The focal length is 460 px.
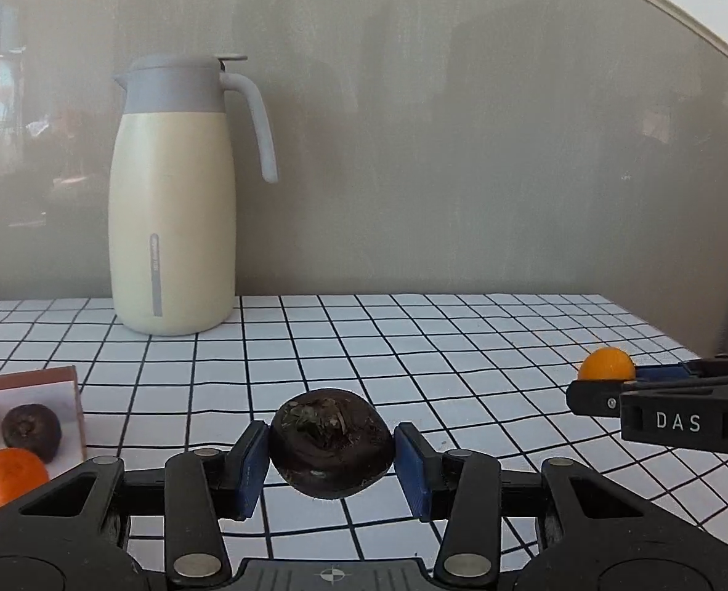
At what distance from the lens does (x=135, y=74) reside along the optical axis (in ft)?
1.152

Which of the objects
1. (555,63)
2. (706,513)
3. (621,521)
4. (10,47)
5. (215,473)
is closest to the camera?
(621,521)

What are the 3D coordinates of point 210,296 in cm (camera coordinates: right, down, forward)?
(-14.9, 0.0, 43.1)

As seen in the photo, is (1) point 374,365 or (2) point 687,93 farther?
(2) point 687,93

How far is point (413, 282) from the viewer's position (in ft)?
2.050

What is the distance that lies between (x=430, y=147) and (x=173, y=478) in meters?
0.550

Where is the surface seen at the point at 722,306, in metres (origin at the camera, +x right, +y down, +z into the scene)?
(0.872, 0.012, 0.869)

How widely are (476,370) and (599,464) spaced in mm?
156

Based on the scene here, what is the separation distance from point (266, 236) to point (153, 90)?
23.9cm

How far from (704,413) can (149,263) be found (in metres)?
0.414

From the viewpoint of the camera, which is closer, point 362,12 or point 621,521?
point 621,521

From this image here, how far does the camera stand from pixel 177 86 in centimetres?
35.5

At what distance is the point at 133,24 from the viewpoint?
421 mm

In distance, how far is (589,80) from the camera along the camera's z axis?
59.5 cm

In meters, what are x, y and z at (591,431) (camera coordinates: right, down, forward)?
(0.192, 0.110, 0.341)

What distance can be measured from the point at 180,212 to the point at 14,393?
0.214 m

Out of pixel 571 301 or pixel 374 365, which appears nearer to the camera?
pixel 374 365

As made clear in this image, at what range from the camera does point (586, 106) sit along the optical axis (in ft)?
1.991

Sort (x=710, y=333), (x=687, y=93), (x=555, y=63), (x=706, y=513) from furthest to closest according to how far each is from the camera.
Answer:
(x=710, y=333)
(x=687, y=93)
(x=555, y=63)
(x=706, y=513)

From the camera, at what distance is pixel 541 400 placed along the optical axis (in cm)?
38.3

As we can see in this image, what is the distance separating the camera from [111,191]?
0.383 m

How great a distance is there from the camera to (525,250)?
2.162 feet

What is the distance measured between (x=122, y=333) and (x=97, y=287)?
0.466ft
